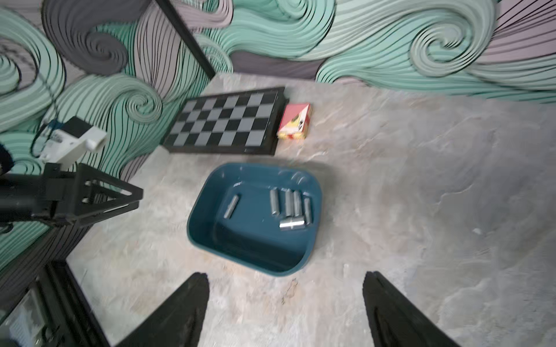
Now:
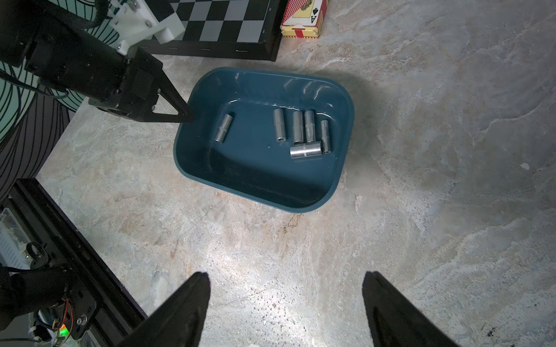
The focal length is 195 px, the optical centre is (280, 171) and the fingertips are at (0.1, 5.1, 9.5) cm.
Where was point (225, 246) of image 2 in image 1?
[228, 321]
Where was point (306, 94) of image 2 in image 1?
[293, 179]
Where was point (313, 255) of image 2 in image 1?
[309, 326]
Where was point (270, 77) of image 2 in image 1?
[264, 168]
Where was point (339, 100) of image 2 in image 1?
[314, 183]
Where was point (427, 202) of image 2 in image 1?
[404, 267]
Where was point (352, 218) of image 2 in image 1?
[342, 286]
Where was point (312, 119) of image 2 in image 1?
[298, 197]
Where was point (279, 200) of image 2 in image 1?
[270, 266]
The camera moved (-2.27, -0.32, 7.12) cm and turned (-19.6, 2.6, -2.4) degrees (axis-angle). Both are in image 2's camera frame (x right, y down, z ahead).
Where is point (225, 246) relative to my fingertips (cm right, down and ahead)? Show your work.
Match in image 1: (228, 321)
Lens distortion: small, but non-square pixels can throw off triangulation
Depth by eye ≈ 30.3 cm
Right of the camera ≈ -8.6 cm
Down from the camera ≈ 10.9 cm
From the fingertips = (right, down, depth) - fingertips = (-8.6, 10.9, 30.3) - (0.1, 5.1, 9.5) = (-8.7, 5.8, 20.8) cm
Between the fingers? no
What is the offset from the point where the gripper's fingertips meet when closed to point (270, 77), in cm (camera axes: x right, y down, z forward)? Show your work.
Match in image 1: (264, 168)
Lens distortion: small, but non-square pixels can throw off triangulation
Depth by eye ≈ 28.6 cm
Right of the camera ≈ -1.5 cm
Down from the camera ≈ -12.9 cm
From the fingertips = (right, down, depth) - fingertips = (-1.5, -12.9, 28.6) - (0.1, 5.1, 9.5) = (-1.6, -18.0, 19.1) cm
Between the fingers? no
